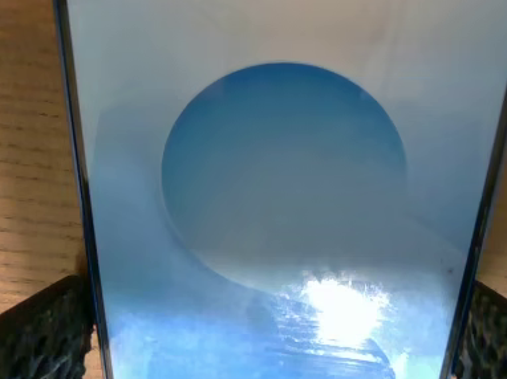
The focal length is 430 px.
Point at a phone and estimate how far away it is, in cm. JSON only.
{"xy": [295, 41], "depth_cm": 7.1}
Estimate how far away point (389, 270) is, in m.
0.085
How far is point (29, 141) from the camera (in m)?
0.084
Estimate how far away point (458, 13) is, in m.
0.070
